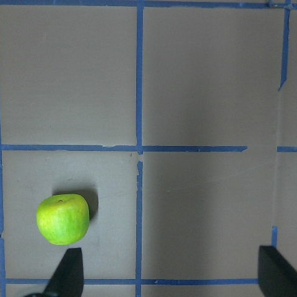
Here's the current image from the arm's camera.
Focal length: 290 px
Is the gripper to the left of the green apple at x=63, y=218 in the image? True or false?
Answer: false
